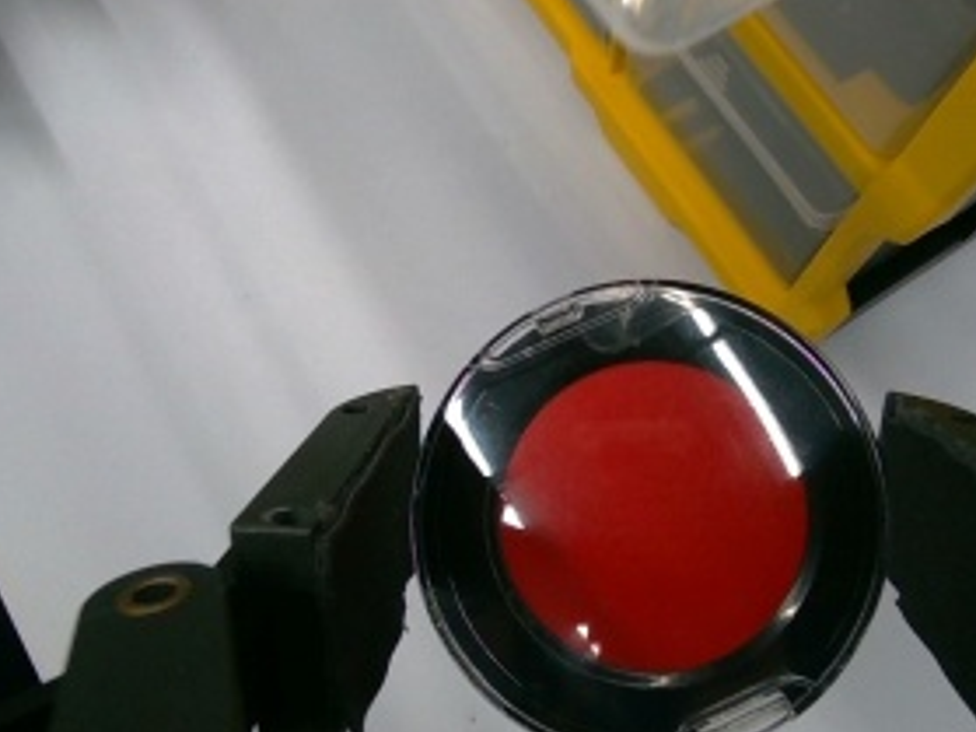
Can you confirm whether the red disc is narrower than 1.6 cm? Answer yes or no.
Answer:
no
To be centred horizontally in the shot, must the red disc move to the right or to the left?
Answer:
left
